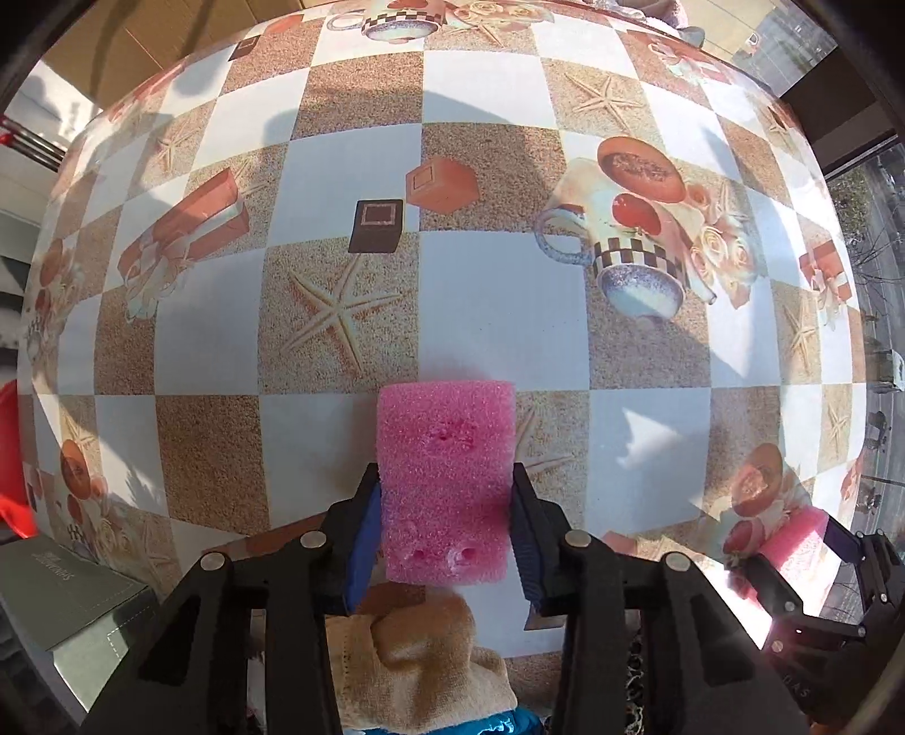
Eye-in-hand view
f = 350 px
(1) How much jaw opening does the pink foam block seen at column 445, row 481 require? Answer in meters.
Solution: About 0.041 m.
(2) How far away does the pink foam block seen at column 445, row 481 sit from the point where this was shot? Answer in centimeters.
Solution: About 10.5 cm.
